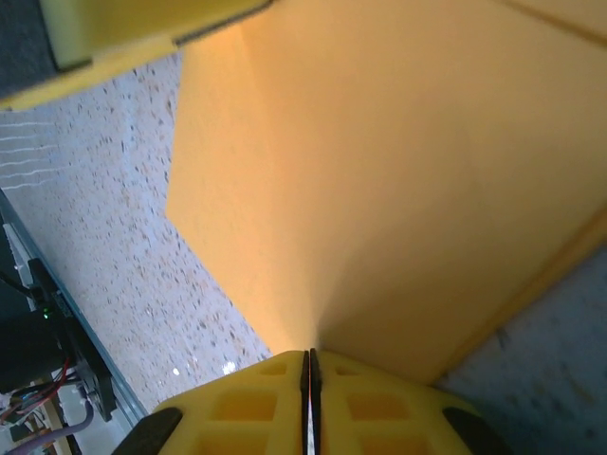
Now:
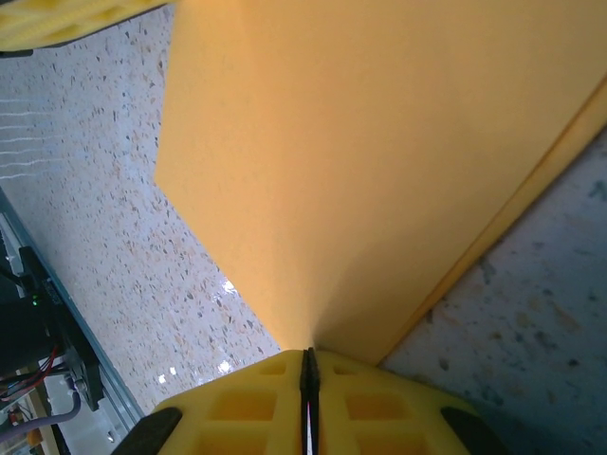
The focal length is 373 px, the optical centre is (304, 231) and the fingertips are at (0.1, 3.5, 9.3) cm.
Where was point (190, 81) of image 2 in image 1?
[199, 125]
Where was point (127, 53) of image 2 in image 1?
[135, 90]
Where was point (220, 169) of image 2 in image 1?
[232, 211]
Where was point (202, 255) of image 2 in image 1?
[215, 289]
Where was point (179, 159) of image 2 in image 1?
[190, 196]
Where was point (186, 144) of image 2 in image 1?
[197, 183]
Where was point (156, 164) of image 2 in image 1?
[166, 198]
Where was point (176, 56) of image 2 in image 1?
[185, 99]
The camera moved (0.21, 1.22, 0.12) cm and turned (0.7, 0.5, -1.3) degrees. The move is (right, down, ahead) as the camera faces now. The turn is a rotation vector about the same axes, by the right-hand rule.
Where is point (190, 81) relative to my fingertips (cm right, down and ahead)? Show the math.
Same point in image 1: (199, 125)
Lens distortion: small
With the camera's turn undone = (199, 125) rotated by (-0.7, -0.5, 1.3) degrees = (198, 127)
Disparity in y = 127 - 81 = 46 px
Pixels from centre = 127 - 231 = -104 px
Depth = (focal length × move down - pixels from centre × move ahead) / disparity = (373 × 1.22 - (-104) × 0.12) / 46 = (455.06 - (-12.48)) / 46 = 467.54 / 46 = 10.2 cm
Right of the camera = (x - centre x) × depth / focal length = (190 - 304) × 10.2 / 373 = -3.1 cm
Down from the camera = (y - centre y) × depth / focal length = (81 - 231) × 10.2 / 373 = -4.1 cm
From the fingertips = (right, down, depth) - fingertips = (-3.1, -4.1, 10.2) - (0.1, 3.5, 9.3) = (-3.2, -7.6, 0.9) cm
Would closing now pinch that exact spot? no
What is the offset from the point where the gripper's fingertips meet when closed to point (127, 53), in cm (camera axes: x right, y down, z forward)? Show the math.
Same point in image 1: (135, 90)
Lens distortion: small
With the camera's turn undone = (135, 90) rotated by (-0.7, -0.5, 1.3) degrees = (135, 91)
Disparity in y = 91 - 53 = 38 px
Pixels from centre = 91 - 231 = -140 px
Depth = (focal length × move down - pixels from centre × move ahead) / disparity = (373 × 1.22 - (-140) × 0.12) / 38 = (455.06 - (-16.8)) / 38 = 471.86 / 38 = 12.4 cm
Right of the camera = (x - centre x) × depth / focal length = (127 - 304) × 12.4 / 373 = -5.9 cm
Down from the camera = (y - centre y) × depth / focal length = (53 - 231) × 12.4 / 373 = -5.9 cm
From the fingertips = (right, down, depth) - fingertips = (-5.9, -5.9, 12.4) - (0.1, 3.5, 9.3) = (-6.0, -9.4, 3.1) cm
Would closing now pinch that exact spot? no
